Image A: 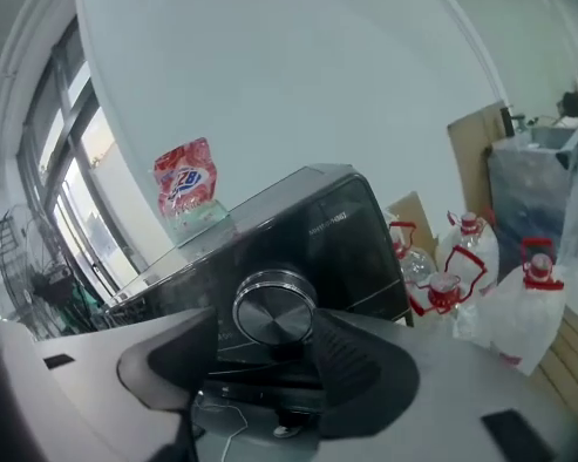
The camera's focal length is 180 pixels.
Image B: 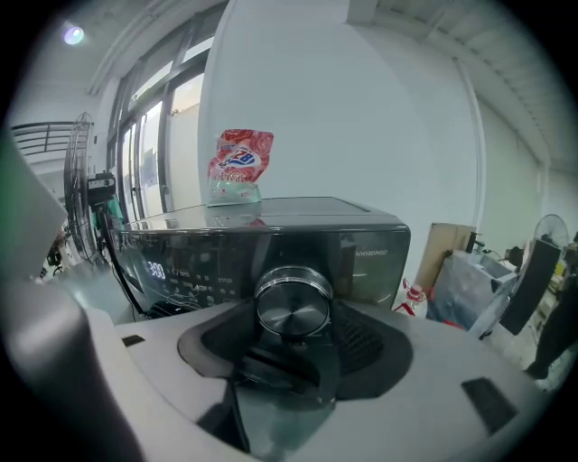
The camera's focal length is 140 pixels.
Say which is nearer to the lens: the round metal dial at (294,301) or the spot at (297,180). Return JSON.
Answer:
{"answer": "round metal dial at (294,301)"}
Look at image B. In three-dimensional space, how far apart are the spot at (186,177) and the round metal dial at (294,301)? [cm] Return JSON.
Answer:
{"answer_cm": 189.1}
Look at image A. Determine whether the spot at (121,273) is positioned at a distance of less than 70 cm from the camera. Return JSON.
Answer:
{"answer": false}
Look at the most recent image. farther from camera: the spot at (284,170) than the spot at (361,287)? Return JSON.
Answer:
{"answer": true}
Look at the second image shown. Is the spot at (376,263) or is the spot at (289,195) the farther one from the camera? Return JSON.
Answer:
{"answer": "spot at (289,195)"}
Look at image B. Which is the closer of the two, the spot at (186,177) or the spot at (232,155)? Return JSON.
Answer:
{"answer": "spot at (232,155)"}
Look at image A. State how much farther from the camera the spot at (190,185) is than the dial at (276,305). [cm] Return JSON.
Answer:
{"answer_cm": 29.4}
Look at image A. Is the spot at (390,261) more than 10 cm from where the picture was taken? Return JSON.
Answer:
{"answer": true}
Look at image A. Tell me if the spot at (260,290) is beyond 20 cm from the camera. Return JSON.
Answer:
{"answer": false}
